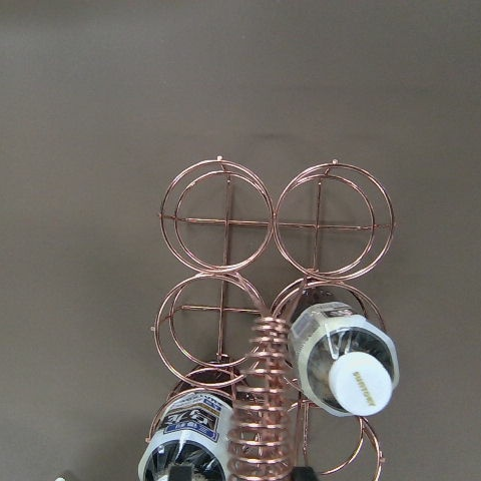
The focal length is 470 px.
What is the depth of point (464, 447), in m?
0.444
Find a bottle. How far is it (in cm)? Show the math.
Location: (331, 355)
Edge pixels: (310, 399), (367, 322)
Size in the image = sqrt((367 - 310)**2 + (399 - 322)**2) = 96 px
Real size ~ 5.7 cm
Depth = focal length * real size / size in the image = 470 * 5.7 / 96 = 27.9 cm
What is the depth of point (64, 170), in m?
0.484
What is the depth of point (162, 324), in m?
0.474
